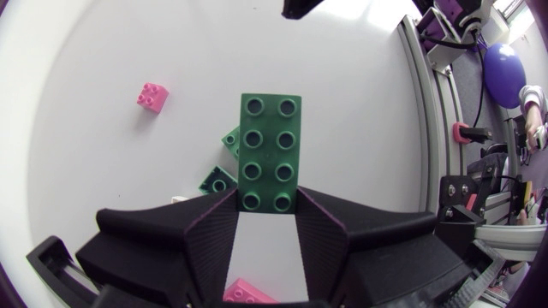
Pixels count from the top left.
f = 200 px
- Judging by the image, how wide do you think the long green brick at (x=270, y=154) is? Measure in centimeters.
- 3 centimeters
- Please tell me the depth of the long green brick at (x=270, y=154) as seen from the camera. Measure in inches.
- 4 inches
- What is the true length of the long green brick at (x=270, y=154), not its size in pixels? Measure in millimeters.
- 59 millimeters
